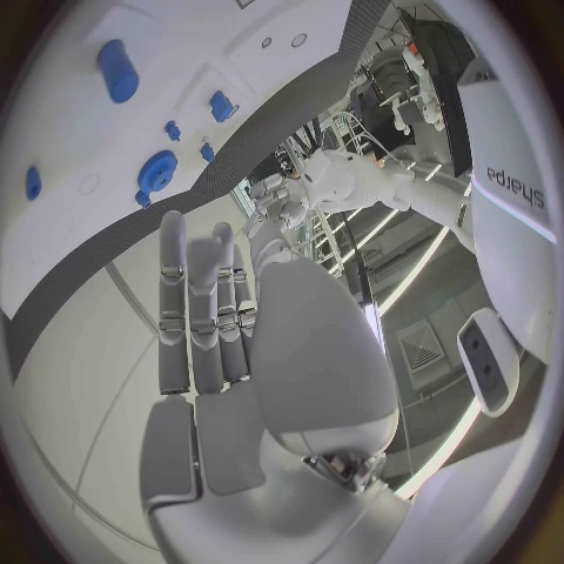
As seen in the photo, which lies farther from the camera: the spot at pixel (369, 303) or the gear located at (156, 173)? -> the spot at pixel (369, 303)
Give the 3D distance separating the spot at pixel (154, 221) and the spot at pixel (369, 303). -> 83.9 cm
Which is farther away in this picture, the spot at pixel (257, 140) or the spot at pixel (148, 159)? -> the spot at pixel (257, 140)
Compute the depth of the spot at pixel (154, 221) in camera coordinates. -> 31.3 cm
Check whether the distance from the camera to the spot at pixel (159, 173) exceeds 10 cm. -> yes
Estimate the true distance between the spot at pixel (146, 385) and the spot at pixel (159, 173). -> 121.0 cm
Check whether the spot at pixel (166, 152) lies at a greater depth than the spot at pixel (146, 385). -> no
